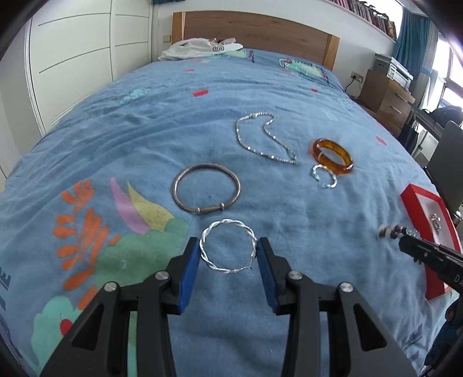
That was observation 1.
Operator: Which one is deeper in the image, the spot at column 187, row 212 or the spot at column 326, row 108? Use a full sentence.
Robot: Comparing the spot at column 187, row 212 and the spot at column 326, row 108, the more distant object is the spot at column 326, row 108.
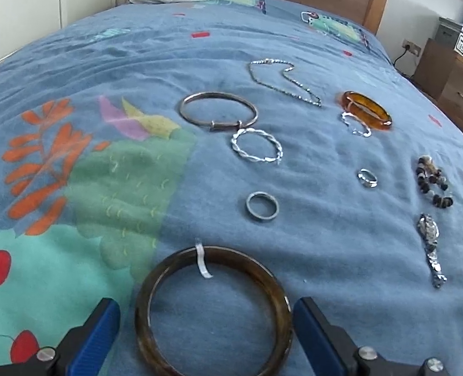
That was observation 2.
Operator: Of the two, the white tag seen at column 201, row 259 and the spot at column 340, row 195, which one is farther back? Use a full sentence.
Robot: Of the two, the white tag seen at column 201, row 259 and the spot at column 340, row 195, the farther is the spot at column 340, row 195.
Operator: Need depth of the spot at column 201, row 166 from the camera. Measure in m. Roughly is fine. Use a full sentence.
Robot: The spot at column 201, row 166 lies at roughly 0.17 m from the camera.
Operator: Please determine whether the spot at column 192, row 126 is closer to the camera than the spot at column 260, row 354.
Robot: no
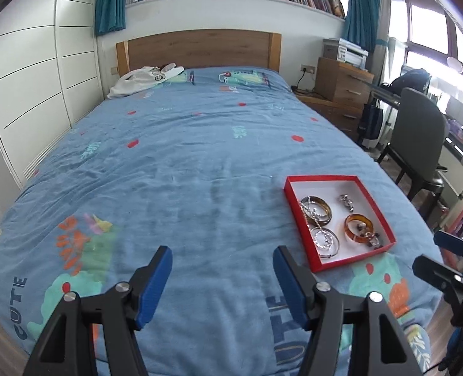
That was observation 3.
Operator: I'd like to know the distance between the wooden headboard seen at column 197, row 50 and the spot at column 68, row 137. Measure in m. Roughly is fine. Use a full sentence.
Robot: From the wooden headboard seen at column 197, row 50 to the spot at column 68, row 137 it is 1.36 m.
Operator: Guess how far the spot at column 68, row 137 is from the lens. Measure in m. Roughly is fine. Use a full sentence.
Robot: The spot at column 68, row 137 appears at a camera distance of 0.67 m.
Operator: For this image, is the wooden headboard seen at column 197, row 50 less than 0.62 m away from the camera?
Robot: no
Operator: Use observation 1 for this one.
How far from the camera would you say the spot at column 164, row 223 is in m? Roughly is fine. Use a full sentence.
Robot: Looking through the camera, the spot at column 164, row 223 is about 0.15 m away.
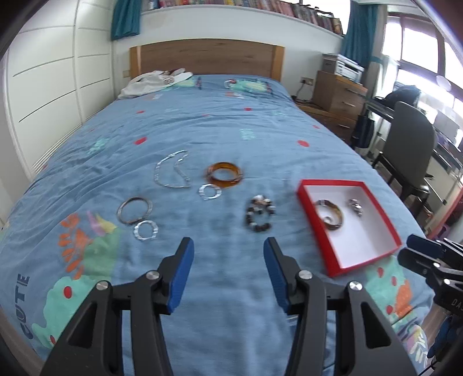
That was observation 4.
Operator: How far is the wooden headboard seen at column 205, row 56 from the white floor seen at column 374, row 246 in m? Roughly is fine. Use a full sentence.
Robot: The distance from the wooden headboard seen at column 205, row 56 to the white floor seen at column 374, row 246 is 1.87 m.
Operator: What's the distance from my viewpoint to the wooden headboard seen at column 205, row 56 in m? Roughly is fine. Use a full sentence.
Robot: Along the camera's viewing axis, the wooden headboard seen at column 205, row 56 is 1.33 m out.
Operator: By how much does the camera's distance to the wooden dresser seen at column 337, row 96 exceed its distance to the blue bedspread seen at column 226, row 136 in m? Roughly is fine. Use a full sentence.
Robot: Subtracting the depth of the blue bedspread seen at column 226, row 136 from that of the wooden dresser seen at column 337, row 96 gives 0.79 m.
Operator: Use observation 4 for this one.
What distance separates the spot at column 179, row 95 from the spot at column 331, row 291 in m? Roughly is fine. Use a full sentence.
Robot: The spot at column 179, row 95 and the spot at column 331, row 291 are 1.21 m apart.
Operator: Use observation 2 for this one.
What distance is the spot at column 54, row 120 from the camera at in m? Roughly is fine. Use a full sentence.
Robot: The spot at column 54, row 120 lies at roughly 0.19 m from the camera.
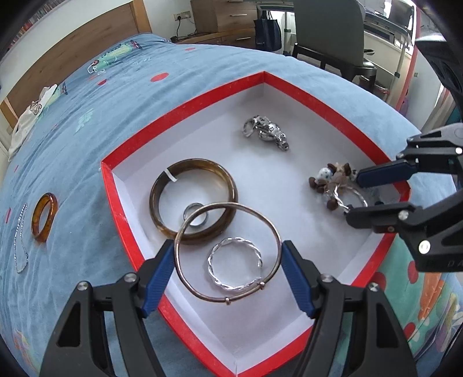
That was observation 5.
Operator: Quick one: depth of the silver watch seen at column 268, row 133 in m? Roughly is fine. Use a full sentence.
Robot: The silver watch seen at column 268, row 133 sits 0.16 m from the camera.
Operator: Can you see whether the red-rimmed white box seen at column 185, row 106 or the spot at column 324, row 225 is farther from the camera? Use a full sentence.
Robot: Of the red-rimmed white box seen at column 185, row 106 and the spot at column 324, row 225, the one farther from the camera is the red-rimmed white box seen at column 185, row 106.
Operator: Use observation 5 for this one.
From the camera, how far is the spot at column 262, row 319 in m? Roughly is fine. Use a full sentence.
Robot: The camera depth at the spot at column 262, row 319 is 0.10 m.
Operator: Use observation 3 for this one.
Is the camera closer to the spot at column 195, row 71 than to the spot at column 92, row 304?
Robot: no
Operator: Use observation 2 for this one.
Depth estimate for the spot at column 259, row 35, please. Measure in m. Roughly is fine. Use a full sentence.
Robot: The camera's distance to the spot at column 259, row 35 comes out to 0.51 m.
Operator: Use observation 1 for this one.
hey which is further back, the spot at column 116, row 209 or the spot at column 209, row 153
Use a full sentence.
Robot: Depth comparison of the spot at column 116, row 209 and the spot at column 209, row 153: the farther is the spot at column 209, row 153.
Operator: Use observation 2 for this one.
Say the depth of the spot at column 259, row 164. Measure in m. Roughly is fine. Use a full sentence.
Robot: The spot at column 259, row 164 lies at roughly 0.19 m from the camera.
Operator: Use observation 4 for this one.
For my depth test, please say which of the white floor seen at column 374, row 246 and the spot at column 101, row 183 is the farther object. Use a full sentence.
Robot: Of the white floor seen at column 374, row 246 and the spot at column 101, row 183, the camera is farther from the spot at column 101, row 183.
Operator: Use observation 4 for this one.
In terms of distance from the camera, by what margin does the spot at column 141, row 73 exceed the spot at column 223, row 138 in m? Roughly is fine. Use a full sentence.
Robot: Compared with the spot at column 223, row 138, the spot at column 141, row 73 is farther from the lens by 0.82 m.
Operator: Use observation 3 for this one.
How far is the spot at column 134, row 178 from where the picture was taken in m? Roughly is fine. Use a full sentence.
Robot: The camera depth at the spot at column 134, row 178 is 0.43 m.
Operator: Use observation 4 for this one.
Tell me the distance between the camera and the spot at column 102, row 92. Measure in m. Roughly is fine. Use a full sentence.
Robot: The spot at column 102, row 92 appears at a camera distance of 1.23 m.
